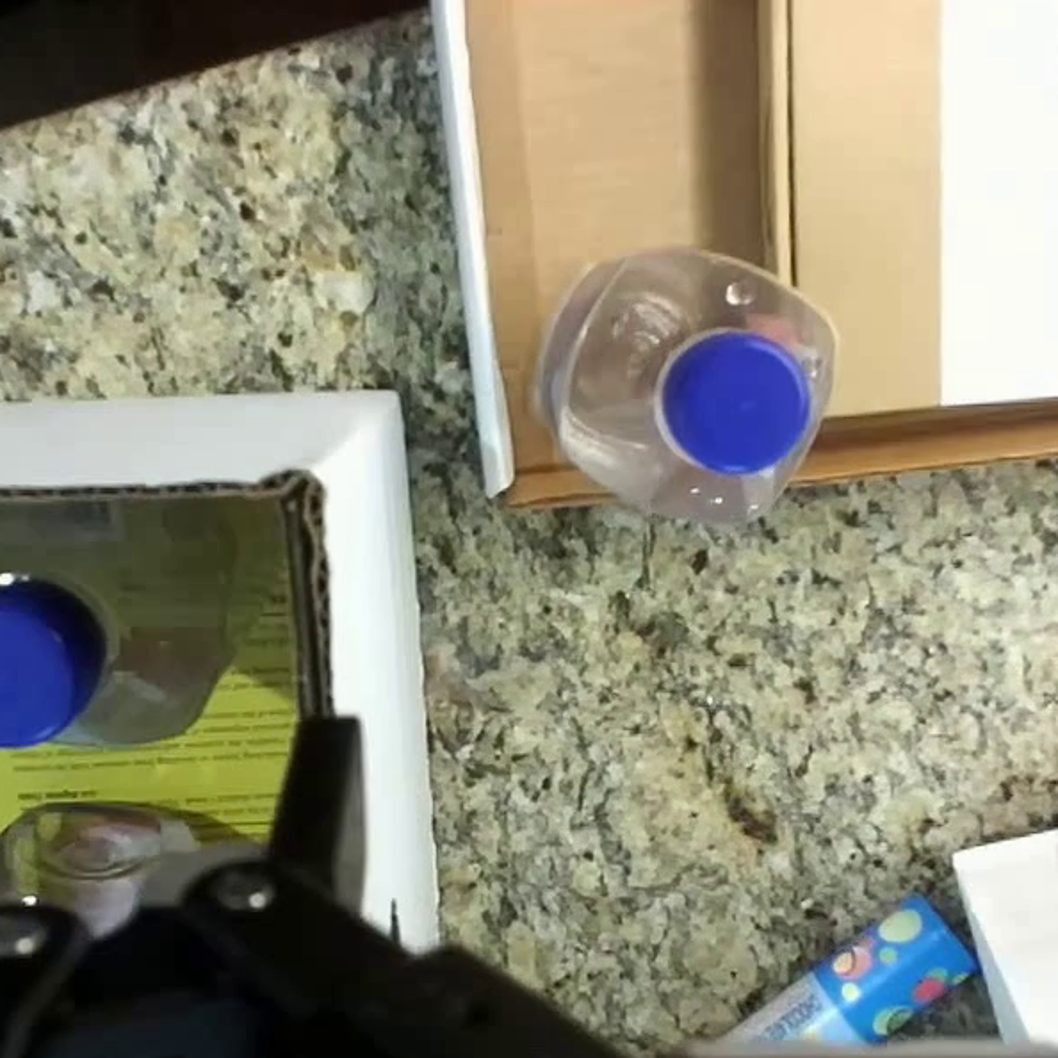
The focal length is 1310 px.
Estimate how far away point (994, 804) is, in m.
0.506
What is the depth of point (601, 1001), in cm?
52.2
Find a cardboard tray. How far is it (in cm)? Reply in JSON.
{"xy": [620, 184], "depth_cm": 43.8}
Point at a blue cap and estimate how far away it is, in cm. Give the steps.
Pixel: (738, 394)
Edges: (661, 403), (811, 403)
Apparent size = 811 - 661 = 150 px
Physical size ≈ 3.2 cm
Distance from the camera = focal length · physical size / apparent size = 1310 · 3.2 / 150 = 27.9 cm
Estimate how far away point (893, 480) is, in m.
0.471
